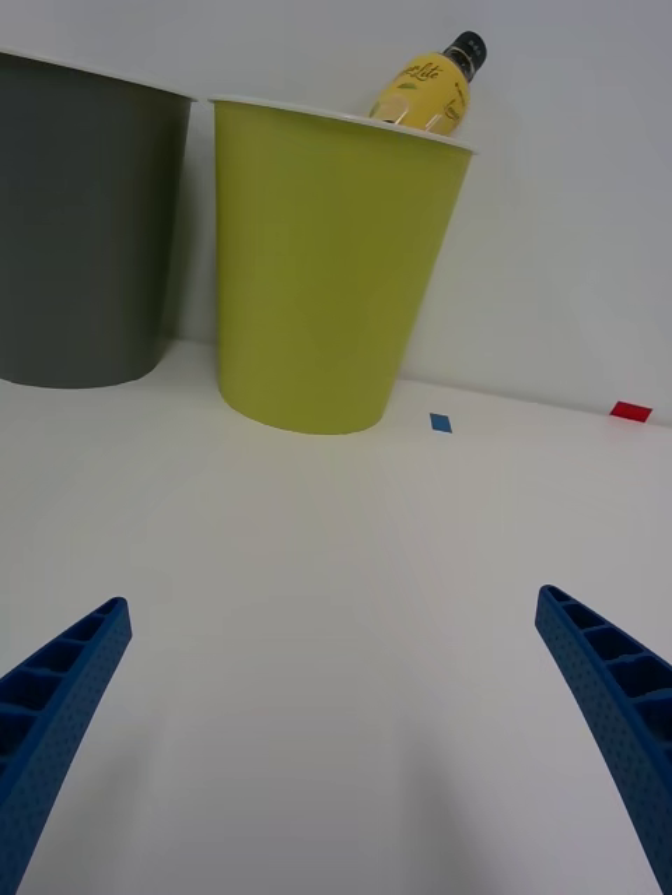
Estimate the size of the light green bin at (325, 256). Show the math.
Actual span ~ 22.7 cm
Edges: (291, 428), (344, 117)
Apparent span = sqrt((344 - 291)**2 + (428 - 117)**2) = 315 px
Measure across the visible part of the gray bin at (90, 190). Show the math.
Actual span ~ 22.4 cm
Edges: (95, 74), (95, 385)
Apparent span = 385 - 74 = 311 px
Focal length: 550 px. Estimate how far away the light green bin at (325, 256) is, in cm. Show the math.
Depth = focal length * actual span / apparent span = 550 * 22.7 / 315 = 39.6 cm
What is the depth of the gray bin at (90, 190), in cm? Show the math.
Depth = focal length * actual span / apparent span = 550 * 22.4 / 311 = 39.6 cm
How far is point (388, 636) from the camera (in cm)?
27.8
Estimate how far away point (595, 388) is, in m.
0.619
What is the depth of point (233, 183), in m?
0.385
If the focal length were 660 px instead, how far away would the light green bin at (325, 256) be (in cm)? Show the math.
Depth = focal length * actual span / apparent span = 660 * 22.7 / 315 = 47.6 cm
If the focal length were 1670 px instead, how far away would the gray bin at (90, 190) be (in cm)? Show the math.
Depth = focal length * actual span / apparent span = 1670 * 22.4 / 311 = 120.3 cm
